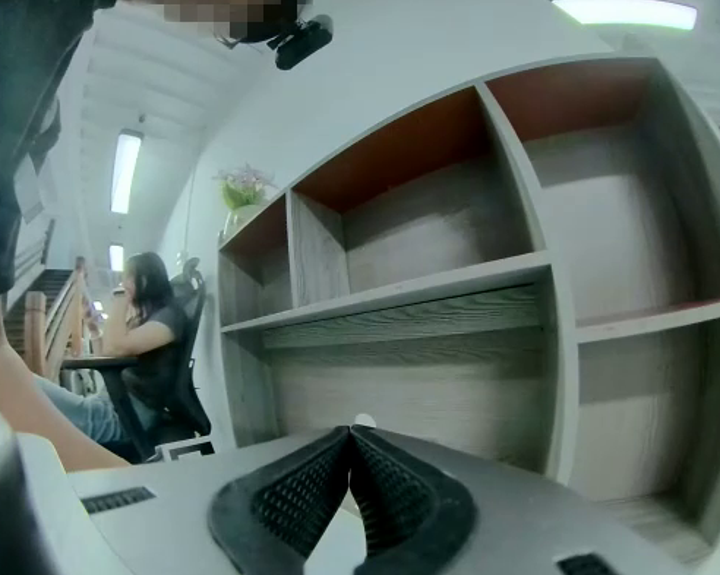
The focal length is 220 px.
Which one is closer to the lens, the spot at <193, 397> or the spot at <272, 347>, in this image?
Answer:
spot at <272, 347>
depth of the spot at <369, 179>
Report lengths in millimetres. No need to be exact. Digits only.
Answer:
360
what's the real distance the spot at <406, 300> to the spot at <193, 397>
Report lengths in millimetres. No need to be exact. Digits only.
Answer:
901
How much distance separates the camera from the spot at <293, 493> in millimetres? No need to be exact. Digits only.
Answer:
54
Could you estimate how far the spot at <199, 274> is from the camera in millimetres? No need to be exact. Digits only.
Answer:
932
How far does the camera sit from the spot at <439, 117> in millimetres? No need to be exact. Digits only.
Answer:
242
